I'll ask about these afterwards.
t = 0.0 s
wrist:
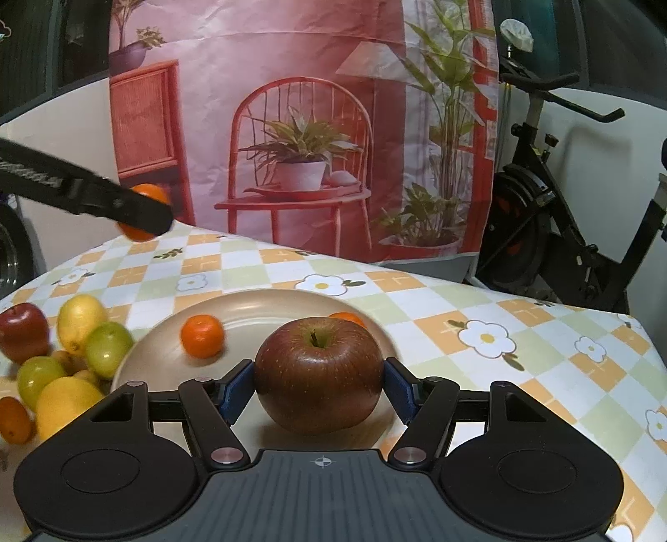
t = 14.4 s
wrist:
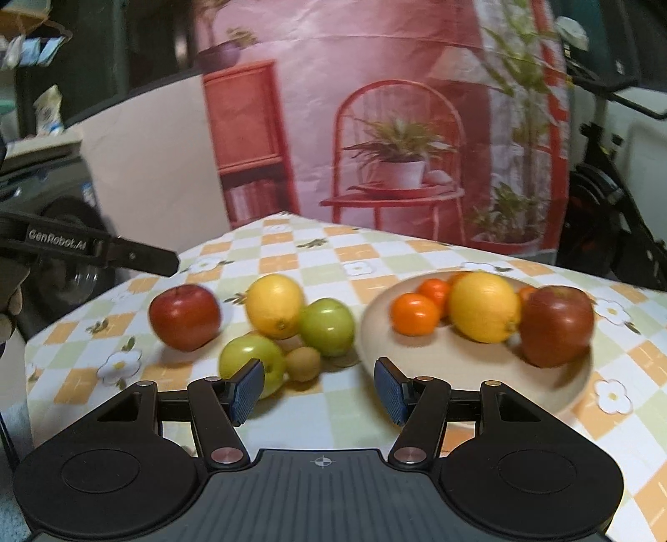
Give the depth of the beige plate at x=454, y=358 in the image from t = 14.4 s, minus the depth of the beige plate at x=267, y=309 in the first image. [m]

-0.05 meters

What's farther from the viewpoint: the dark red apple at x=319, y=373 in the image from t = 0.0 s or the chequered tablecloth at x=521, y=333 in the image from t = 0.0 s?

The chequered tablecloth

